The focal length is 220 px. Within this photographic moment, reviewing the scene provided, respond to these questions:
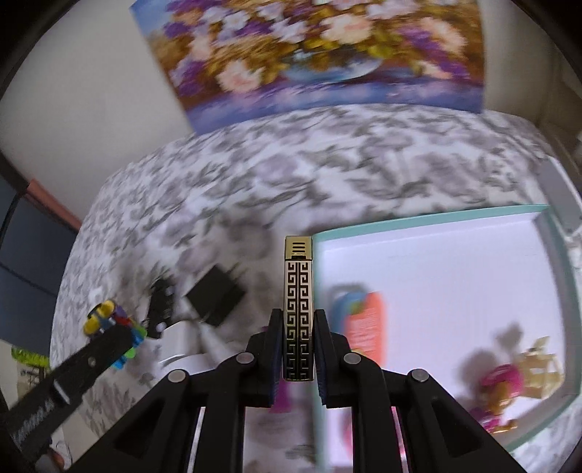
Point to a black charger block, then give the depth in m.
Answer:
(216, 295), 0.196 m

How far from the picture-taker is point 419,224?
17.6 centimetres

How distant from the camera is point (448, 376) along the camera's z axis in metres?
0.13

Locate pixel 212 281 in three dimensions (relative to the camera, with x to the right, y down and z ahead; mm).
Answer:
(-80, 24, 205)

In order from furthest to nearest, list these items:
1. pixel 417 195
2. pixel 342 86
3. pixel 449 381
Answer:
1. pixel 342 86
2. pixel 417 195
3. pixel 449 381

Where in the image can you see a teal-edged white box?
[437, 226]

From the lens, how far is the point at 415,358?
148 millimetres

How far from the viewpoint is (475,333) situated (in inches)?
5.44

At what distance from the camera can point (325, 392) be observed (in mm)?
66

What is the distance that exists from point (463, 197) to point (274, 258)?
22.3 centimetres

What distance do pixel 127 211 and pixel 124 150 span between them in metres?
0.30

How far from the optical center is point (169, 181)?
359 mm

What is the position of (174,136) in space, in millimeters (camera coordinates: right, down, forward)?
(-304, -301, 446)

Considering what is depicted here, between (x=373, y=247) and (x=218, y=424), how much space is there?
0.19 meters

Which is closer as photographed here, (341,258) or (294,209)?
(341,258)

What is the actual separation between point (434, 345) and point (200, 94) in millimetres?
519

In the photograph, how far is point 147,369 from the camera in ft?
0.69

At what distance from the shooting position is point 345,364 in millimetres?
73

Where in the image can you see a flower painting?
[309,55]

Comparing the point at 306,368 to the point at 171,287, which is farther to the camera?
the point at 171,287
